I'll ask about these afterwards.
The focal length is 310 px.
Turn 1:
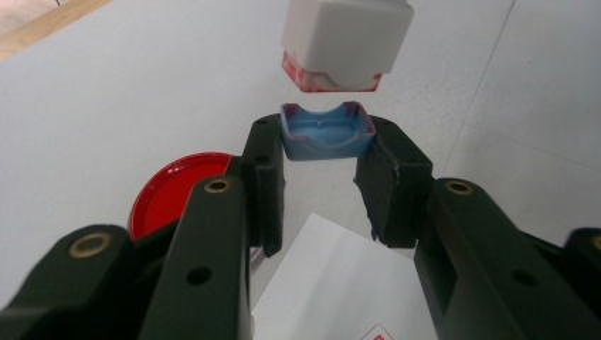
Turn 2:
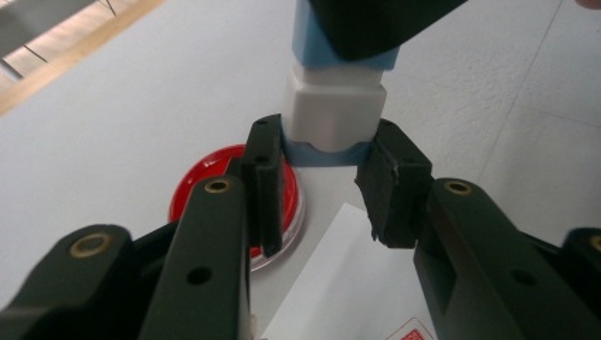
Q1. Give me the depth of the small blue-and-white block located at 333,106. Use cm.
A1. Roughly 9 cm.

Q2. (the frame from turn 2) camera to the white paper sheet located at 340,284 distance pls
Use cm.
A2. 15 cm from the camera.

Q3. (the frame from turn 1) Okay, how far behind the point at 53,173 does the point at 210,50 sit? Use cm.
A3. That's about 7 cm.

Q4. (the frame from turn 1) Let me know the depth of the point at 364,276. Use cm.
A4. Looks like 16 cm.

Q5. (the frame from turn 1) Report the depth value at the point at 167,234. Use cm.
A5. The depth is 7 cm.

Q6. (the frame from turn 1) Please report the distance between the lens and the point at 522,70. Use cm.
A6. The depth is 25 cm.

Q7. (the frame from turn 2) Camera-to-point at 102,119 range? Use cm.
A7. About 26 cm.

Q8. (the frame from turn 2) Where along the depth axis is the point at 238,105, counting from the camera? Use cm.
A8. Approximately 24 cm.

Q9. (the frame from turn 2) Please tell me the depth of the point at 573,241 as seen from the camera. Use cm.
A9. I'd say 6 cm.

